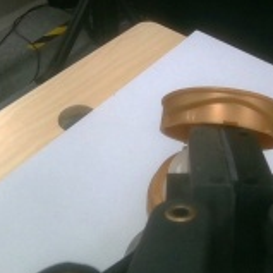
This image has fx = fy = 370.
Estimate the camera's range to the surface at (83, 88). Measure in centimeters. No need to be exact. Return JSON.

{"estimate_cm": 53}

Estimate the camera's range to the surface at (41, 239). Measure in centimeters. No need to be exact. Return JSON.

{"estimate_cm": 36}

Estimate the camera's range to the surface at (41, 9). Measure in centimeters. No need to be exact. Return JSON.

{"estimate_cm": 191}

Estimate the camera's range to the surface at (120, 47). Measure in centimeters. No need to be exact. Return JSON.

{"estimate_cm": 60}

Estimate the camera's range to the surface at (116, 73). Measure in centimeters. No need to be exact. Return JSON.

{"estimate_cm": 56}

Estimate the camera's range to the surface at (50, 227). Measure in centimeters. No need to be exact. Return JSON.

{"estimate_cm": 37}

